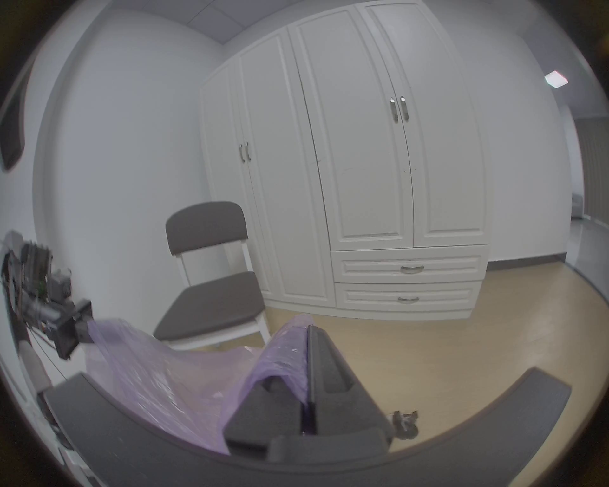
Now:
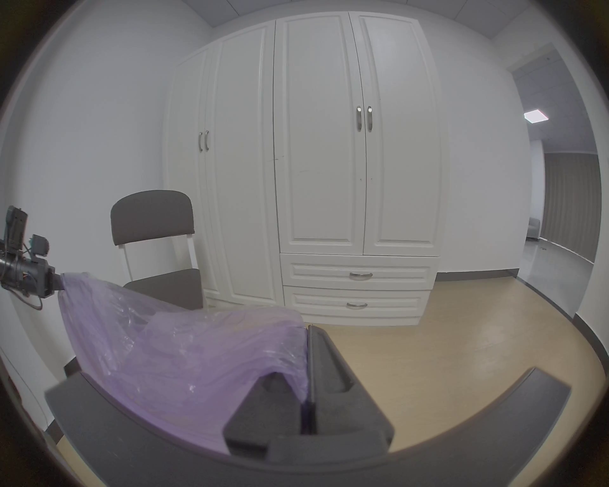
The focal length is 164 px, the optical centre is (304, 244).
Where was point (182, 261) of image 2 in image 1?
[235, 265]
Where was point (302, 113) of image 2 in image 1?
[337, 113]
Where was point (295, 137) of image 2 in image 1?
[334, 137]
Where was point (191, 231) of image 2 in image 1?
[244, 236]
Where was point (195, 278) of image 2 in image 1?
[251, 280]
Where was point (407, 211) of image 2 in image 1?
[454, 199]
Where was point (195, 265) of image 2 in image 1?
[250, 268]
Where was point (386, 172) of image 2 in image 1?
[429, 161]
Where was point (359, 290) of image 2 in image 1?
[410, 284]
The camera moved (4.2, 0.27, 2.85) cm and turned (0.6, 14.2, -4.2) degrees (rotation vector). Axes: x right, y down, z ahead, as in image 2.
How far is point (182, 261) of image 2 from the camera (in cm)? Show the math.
Match in image 1: (235, 265)
Lens distortion: too large to triangulate
Depth by eye ≈ 96.7 cm
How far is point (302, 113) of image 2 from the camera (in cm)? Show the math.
Match in image 1: (337, 113)
Lens distortion: too large to triangulate
Depth by eye ≈ 60.0 cm
